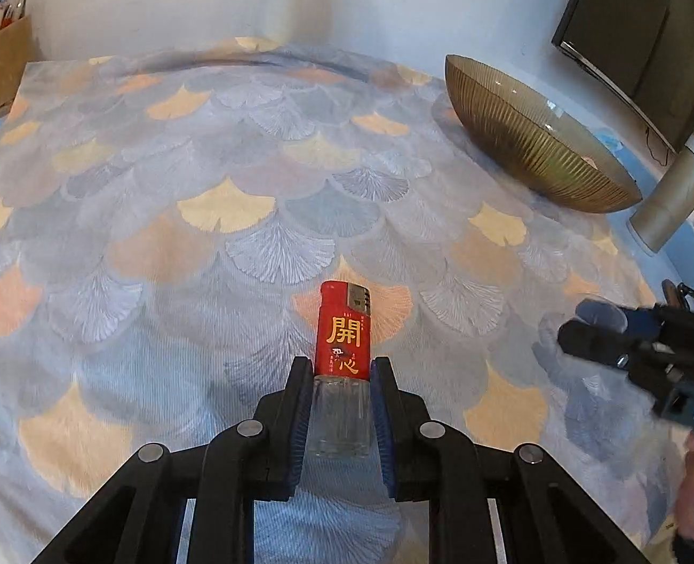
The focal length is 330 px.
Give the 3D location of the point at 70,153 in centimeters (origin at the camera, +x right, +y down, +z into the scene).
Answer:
(-21.3, -10.0, 17.1)

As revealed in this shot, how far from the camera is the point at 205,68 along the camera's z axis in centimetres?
25.5

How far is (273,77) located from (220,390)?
27.7 cm

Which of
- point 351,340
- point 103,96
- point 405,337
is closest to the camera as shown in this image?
point 351,340

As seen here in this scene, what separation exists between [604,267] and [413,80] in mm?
307

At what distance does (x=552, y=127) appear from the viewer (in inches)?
14.52

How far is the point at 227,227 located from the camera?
16.5 centimetres

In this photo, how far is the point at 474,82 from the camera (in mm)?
226

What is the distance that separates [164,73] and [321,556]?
0.397 metres

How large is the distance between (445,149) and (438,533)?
0.994 ft

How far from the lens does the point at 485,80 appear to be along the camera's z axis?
34.7 centimetres

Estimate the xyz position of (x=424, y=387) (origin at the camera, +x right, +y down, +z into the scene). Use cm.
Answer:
(3.4, 4.6, 13.7)

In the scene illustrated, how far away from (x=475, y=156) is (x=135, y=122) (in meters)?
0.312

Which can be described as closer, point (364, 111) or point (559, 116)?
point (364, 111)

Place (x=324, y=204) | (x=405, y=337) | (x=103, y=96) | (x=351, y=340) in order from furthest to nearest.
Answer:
(x=103, y=96) → (x=324, y=204) → (x=405, y=337) → (x=351, y=340)

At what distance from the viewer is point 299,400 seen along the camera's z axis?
92mm

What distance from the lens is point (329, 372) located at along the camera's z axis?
121 mm

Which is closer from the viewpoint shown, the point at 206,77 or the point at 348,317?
the point at 348,317

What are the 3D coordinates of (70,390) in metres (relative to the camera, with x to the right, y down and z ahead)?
(-0.113, 0.045, 0.093)

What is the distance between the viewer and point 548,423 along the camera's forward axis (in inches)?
5.38

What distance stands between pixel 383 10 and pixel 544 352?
0.432 meters

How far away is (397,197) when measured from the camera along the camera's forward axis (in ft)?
0.707
